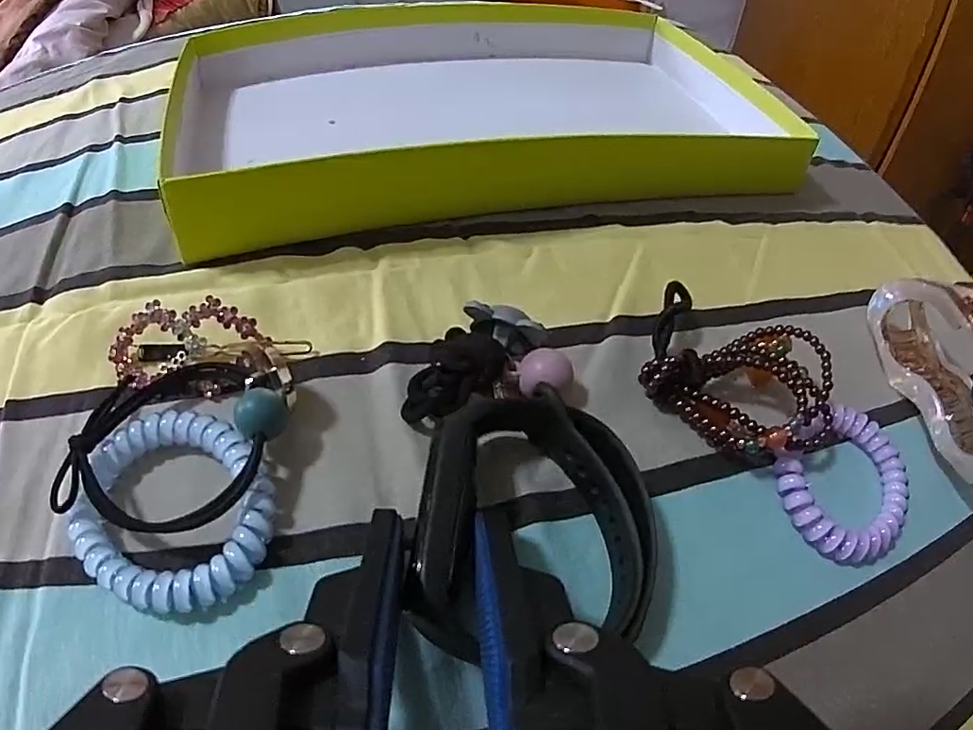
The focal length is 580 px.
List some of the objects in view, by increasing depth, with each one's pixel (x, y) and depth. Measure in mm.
1. blue spiral hair tie: [205, 585], 113 mm
2. purple spiral hair tie: [842, 545], 125 mm
3. black hair tie: [463, 364], 147 mm
4. brown bead bracelet: [676, 382], 151 mm
5. pink beaded hair clip: [135, 362], 153 mm

